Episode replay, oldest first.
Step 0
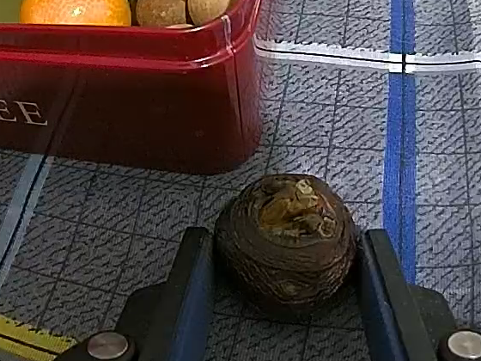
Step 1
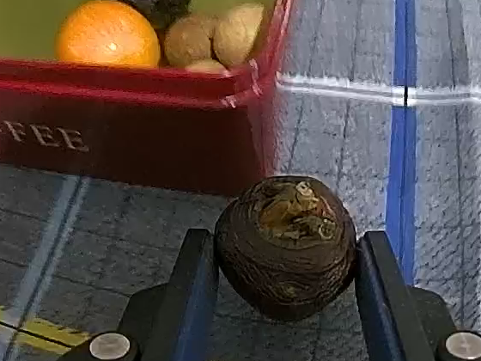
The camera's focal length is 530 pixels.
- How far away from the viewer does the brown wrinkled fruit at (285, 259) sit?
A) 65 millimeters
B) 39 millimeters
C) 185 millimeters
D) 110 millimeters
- D
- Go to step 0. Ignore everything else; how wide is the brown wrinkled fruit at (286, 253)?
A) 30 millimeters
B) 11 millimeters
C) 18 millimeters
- A
